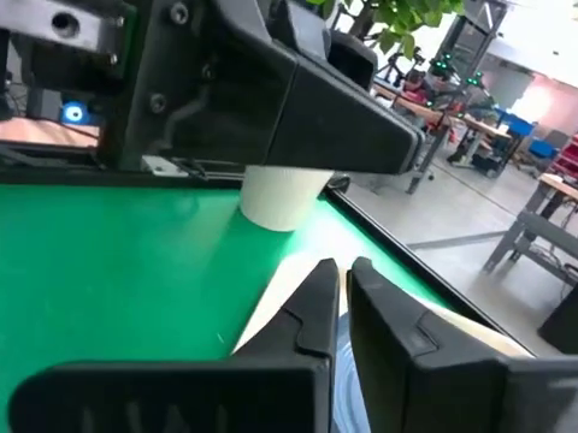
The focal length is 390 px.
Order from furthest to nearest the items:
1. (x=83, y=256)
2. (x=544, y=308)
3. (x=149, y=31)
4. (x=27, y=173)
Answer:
(x=544, y=308) → (x=27, y=173) → (x=83, y=256) → (x=149, y=31)

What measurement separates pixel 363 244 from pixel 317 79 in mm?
520

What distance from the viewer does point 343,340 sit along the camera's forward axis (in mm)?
370

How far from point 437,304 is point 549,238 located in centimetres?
281.9

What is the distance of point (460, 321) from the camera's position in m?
0.463

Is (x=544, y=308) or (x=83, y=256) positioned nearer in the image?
(x=83, y=256)

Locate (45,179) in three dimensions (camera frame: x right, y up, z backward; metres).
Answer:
(-0.274, 0.041, -0.458)

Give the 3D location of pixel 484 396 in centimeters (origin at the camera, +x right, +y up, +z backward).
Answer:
(2.0, -1.9, -3.9)

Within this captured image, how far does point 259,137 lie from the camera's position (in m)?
0.130

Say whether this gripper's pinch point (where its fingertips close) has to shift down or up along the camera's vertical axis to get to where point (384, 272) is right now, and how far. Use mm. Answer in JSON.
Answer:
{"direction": "down", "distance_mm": 64}

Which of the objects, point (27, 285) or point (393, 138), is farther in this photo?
point (27, 285)

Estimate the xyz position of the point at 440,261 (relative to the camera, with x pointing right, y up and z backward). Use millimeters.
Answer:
(1109, -330, -2815)

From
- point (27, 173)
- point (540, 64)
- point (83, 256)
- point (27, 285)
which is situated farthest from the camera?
point (540, 64)

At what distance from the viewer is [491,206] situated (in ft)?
15.367

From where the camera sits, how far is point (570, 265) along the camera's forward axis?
2961mm

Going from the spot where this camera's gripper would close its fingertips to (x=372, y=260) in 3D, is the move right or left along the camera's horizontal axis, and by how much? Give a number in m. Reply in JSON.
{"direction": "right", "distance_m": 0.110}

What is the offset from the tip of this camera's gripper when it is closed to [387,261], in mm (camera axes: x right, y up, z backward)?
(136, -52, -496)

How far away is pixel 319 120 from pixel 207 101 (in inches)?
1.46

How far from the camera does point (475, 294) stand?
256.3 cm

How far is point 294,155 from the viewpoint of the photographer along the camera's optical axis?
134mm

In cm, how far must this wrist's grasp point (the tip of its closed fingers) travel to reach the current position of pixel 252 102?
6.5

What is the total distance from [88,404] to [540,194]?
128.53 inches

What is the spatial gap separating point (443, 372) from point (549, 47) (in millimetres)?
6563

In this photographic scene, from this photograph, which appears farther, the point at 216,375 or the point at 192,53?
the point at 192,53

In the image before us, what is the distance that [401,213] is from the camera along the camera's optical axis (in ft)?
11.076

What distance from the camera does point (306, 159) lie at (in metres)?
0.135

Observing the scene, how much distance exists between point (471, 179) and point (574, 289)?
11.129 feet
